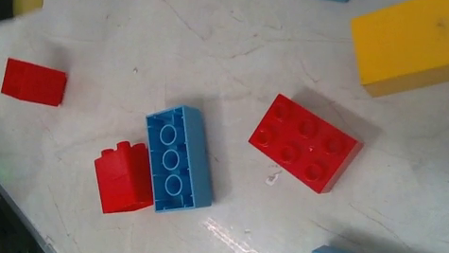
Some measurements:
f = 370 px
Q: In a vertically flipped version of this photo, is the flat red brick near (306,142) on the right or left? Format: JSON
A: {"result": "right"}
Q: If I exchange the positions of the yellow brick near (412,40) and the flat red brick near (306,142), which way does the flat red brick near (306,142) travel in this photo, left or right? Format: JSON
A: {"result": "right"}
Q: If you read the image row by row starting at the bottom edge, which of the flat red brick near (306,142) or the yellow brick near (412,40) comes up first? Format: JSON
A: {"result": "the flat red brick"}
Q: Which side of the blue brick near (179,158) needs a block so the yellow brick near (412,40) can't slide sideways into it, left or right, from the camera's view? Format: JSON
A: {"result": "right"}
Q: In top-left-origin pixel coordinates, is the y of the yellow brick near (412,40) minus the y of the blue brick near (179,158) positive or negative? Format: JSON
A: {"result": "negative"}
